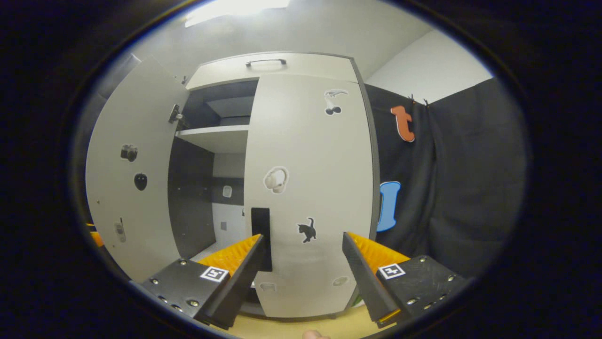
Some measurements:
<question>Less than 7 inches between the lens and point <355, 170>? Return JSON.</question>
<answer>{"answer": false}</answer>
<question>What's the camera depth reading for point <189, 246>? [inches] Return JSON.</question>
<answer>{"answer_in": 12.6}</answer>
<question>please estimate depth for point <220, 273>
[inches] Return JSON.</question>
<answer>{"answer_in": 2.5}</answer>
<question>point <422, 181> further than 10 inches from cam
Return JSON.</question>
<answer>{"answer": true}</answer>
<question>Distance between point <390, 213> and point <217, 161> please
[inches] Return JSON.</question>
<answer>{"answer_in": 33.9}</answer>
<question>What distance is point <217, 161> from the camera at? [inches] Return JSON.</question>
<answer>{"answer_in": 20.3}</answer>
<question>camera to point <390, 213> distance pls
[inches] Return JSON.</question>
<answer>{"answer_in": 26.5}</answer>
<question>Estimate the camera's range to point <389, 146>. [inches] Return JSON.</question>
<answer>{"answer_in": 26.7}</answer>
